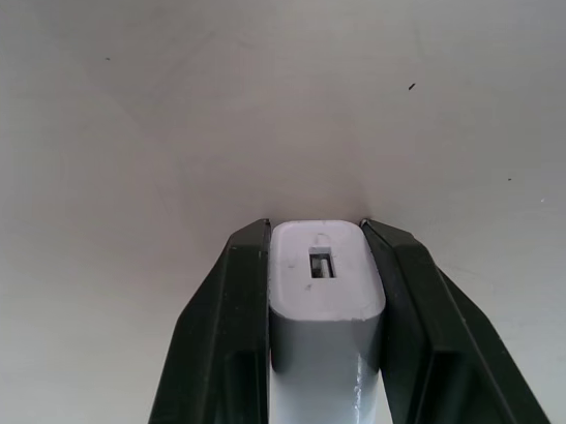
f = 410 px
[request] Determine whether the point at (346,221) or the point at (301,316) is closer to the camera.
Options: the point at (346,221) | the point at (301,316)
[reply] the point at (301,316)
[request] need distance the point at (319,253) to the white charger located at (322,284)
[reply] 0.4 inches
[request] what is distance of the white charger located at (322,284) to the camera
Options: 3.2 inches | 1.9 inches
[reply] 3.2 inches
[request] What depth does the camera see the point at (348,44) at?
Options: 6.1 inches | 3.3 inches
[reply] 3.3 inches
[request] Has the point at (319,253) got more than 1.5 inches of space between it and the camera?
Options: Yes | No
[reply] Yes
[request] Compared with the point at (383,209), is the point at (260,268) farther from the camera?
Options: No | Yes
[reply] No
